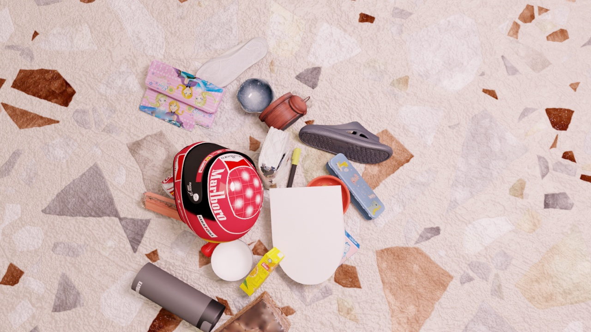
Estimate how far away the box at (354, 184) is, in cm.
118.7
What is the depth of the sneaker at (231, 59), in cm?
126.3
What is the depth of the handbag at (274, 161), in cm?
114.1
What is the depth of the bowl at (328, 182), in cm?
118.8
